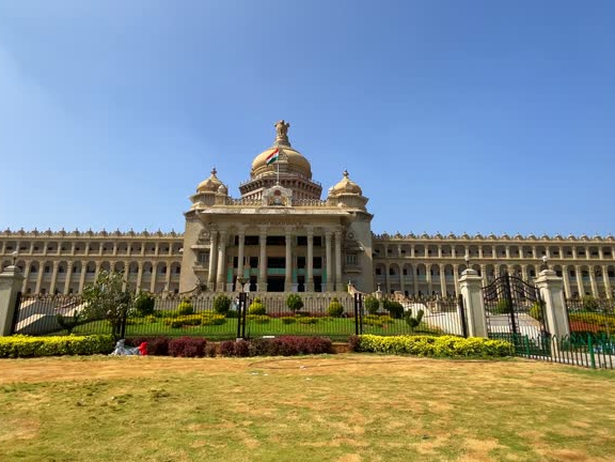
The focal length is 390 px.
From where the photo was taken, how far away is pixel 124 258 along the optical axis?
63.0m

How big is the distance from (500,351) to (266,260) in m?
33.5

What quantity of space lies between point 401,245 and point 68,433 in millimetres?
62467

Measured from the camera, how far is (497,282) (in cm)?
1737

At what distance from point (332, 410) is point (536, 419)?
3.14 meters

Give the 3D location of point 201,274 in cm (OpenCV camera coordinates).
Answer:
(-1323, 538, 4858)

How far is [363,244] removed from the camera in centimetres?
5125

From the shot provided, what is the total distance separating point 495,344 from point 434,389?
7199 mm

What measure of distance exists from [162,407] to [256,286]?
124 feet

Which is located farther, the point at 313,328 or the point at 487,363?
the point at 313,328

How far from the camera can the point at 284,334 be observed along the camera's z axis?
66.2 feet

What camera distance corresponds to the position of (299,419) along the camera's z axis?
6111 mm

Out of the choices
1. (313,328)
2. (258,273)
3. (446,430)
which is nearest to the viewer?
(446,430)

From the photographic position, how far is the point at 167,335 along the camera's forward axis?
18.6 m

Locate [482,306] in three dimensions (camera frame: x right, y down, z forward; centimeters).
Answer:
(707, 307, 1627)

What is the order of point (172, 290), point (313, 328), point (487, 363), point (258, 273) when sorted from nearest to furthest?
point (487, 363) < point (313, 328) < point (258, 273) < point (172, 290)

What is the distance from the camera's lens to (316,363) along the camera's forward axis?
42.7ft

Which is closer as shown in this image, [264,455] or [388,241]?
[264,455]

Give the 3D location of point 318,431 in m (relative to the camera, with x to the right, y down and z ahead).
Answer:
(0.15, 2.81, 5.55)

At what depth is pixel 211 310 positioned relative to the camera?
100 ft

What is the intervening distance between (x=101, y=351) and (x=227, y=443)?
502 inches

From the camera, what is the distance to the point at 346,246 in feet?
166

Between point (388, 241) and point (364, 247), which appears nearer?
point (364, 247)
